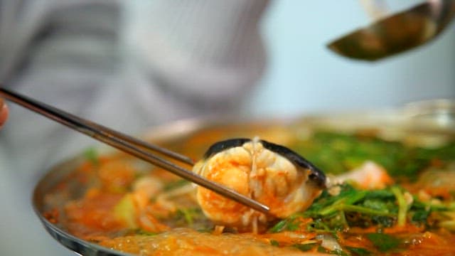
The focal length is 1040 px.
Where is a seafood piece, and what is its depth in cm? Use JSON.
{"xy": [257, 180], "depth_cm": 49.2}
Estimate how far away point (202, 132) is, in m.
0.664
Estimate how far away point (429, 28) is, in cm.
62.4
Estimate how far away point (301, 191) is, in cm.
49.5
